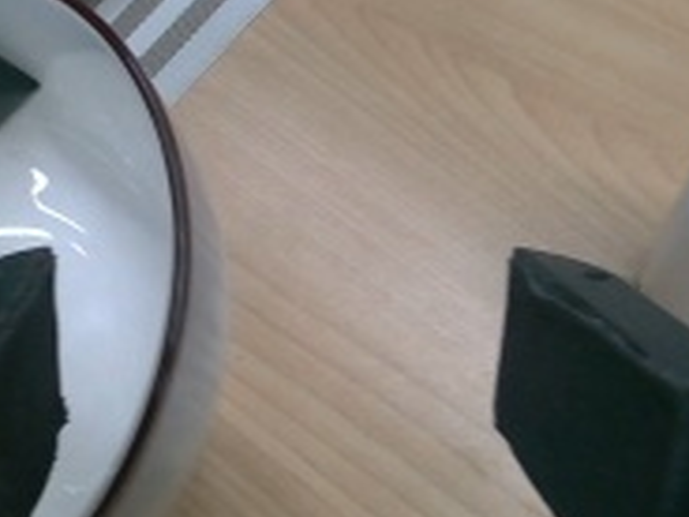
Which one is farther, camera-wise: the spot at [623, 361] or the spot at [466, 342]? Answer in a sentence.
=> Between the spot at [623, 361] and the spot at [466, 342], the one lying at greater depth is the spot at [466, 342].
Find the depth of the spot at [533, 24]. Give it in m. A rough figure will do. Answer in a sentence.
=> From the lens, the spot at [533, 24] is about 0.29 metres away.
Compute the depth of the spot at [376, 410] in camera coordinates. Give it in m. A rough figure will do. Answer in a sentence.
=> The z-distance from the camera to the spot at [376, 410] is 0.25 metres.
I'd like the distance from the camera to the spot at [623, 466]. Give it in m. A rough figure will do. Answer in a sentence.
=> Along the camera's viewing axis, the spot at [623, 466] is 0.08 metres out.
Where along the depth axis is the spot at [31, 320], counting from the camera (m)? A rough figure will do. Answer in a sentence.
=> Judging by eye, the spot at [31, 320] is 0.08 metres from the camera.
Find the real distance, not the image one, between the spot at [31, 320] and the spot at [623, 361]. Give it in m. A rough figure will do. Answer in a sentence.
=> The distance of the spot at [31, 320] from the spot at [623, 361] is about 0.06 metres.
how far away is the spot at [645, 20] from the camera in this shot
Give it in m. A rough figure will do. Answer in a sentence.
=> The depth of the spot at [645, 20] is 0.29 metres.
